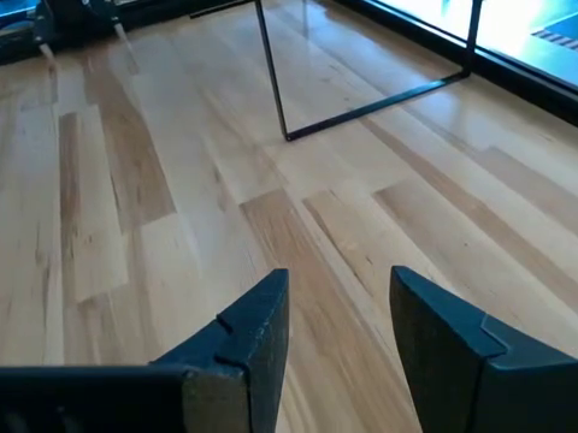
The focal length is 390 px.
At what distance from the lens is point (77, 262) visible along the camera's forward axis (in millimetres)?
285

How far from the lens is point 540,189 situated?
0.270 m

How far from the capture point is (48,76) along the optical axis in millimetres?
533

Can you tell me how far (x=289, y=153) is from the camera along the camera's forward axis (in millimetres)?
340

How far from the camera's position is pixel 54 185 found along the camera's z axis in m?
0.354

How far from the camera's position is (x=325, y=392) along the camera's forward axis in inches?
7.78

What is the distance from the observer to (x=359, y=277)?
9.56 inches

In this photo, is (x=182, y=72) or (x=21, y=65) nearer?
(x=182, y=72)

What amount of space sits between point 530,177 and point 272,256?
0.645 ft

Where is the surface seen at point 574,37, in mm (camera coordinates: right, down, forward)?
(1622, -1014, 2137)

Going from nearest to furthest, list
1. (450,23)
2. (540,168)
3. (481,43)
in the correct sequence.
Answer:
(540,168), (481,43), (450,23)

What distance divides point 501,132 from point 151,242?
293 millimetres

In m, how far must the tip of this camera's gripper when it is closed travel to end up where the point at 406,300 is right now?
0.023

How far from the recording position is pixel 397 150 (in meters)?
0.322

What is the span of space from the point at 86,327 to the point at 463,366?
0.794 ft

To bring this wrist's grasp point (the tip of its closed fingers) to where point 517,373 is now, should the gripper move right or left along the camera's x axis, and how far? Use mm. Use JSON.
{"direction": "right", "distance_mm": 17}

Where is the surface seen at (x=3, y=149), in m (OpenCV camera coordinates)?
(-0.295, -0.069, 0.413)

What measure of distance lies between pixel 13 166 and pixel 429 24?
0.467 meters

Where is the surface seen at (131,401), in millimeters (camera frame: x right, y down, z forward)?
(-14, 17, 36)

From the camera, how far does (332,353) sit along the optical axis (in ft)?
0.694

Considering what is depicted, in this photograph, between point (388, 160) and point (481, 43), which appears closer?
point (388, 160)

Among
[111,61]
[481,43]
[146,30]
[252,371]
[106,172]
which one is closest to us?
[252,371]

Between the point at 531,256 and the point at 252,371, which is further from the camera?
the point at 531,256

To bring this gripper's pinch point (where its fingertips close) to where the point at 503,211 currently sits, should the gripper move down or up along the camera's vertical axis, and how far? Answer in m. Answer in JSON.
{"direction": "up", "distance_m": 0.022}

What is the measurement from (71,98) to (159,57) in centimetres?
12.4

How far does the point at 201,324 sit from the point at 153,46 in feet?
1.528

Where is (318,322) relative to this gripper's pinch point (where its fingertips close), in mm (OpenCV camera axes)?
(2, 43, 117)
